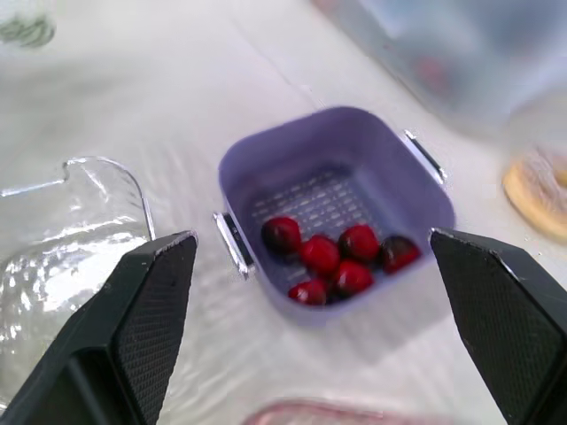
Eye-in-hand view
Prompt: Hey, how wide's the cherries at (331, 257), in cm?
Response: About 3.0 cm

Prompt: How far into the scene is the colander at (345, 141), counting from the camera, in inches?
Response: About 12.4 in

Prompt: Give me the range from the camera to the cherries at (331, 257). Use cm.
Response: About 26.4 cm

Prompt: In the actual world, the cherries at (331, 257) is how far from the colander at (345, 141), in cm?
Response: About 11.3 cm

